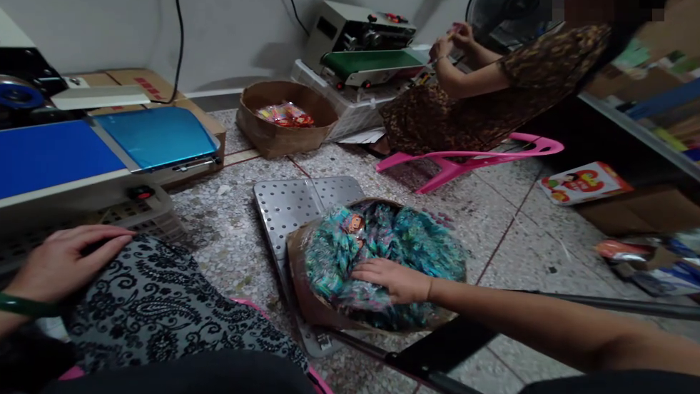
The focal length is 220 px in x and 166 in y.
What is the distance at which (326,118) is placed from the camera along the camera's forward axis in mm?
1011

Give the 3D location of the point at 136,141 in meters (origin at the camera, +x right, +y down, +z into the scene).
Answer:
(-0.349, -0.121, 0.322)

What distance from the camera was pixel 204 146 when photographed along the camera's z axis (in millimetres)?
370

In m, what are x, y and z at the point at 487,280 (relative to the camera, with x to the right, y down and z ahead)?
(0.661, 0.545, 1.211)

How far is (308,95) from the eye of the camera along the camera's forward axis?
39.78 inches

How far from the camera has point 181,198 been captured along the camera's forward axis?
0.705m

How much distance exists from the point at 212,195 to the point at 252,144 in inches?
14.29

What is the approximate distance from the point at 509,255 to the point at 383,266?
1.365 m

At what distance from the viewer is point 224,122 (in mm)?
955

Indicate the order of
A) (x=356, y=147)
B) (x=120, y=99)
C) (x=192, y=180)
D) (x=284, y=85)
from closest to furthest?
(x=120, y=99) < (x=192, y=180) < (x=284, y=85) < (x=356, y=147)

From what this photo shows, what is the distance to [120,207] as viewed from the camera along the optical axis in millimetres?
389

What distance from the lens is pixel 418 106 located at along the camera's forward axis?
1.041 m

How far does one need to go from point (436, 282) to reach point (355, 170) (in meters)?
0.898

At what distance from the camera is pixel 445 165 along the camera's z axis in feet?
3.775

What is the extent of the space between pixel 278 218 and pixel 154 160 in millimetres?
436

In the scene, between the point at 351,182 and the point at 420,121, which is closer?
the point at 351,182

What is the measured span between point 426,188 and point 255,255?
0.995 m

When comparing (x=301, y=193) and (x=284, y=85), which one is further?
(x=284, y=85)

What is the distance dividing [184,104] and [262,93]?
0.334 meters

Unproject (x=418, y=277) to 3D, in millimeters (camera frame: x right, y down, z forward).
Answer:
(107, 171, 377)

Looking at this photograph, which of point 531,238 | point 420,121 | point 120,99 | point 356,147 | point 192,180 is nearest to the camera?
point 120,99

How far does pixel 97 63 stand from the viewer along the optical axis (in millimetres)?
518

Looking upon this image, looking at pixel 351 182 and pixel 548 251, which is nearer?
pixel 351 182
